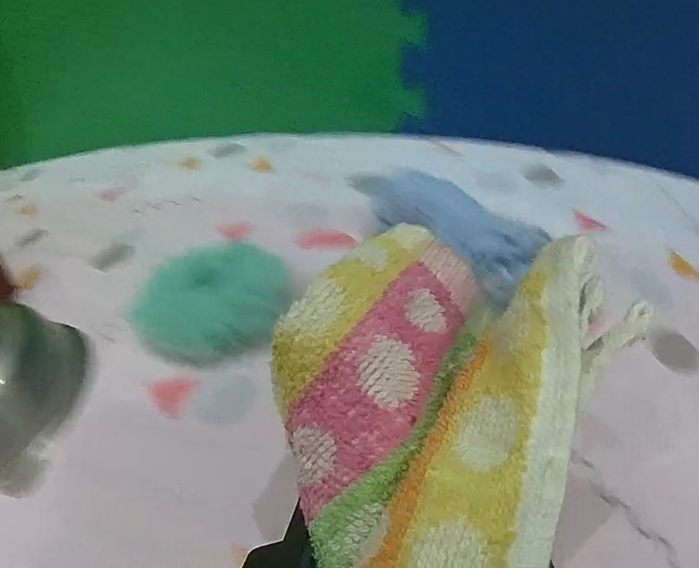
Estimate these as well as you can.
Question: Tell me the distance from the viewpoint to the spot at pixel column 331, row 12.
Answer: 41.5 cm

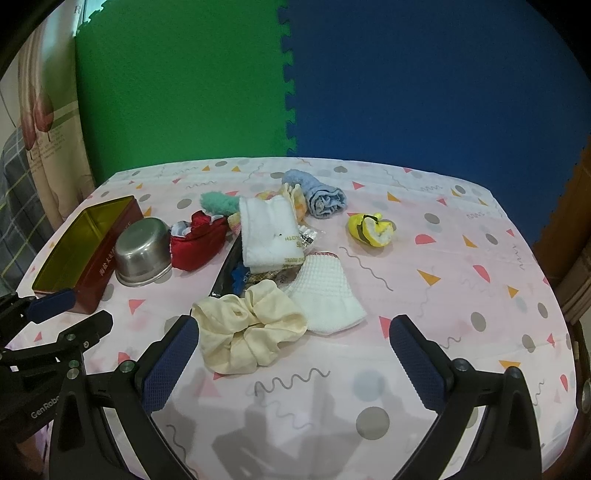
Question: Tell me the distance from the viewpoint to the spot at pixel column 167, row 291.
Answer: 25.3 cm

